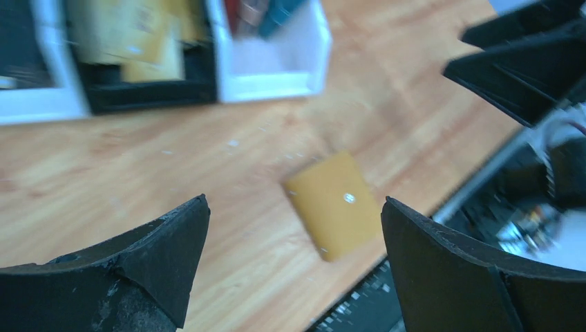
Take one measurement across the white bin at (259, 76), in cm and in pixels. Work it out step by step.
Actual span: about 12.3 cm
Edges: (215, 51), (331, 40)
Span in pixels = sqrt((331 - 215)^2 + (51 - 40)^2) = 117 px
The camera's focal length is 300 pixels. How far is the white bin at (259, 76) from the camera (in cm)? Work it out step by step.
Depth = focal length * actual span / span in pixels = 300 * 12.3 / 117 = 31.5 cm
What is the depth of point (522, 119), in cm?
22.3
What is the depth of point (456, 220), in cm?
41.6
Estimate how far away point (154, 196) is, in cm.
29.8
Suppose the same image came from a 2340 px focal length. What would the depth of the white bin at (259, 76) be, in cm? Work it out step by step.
Depth = focal length * actual span / span in pixels = 2340 * 12.3 / 117 = 246.0 cm
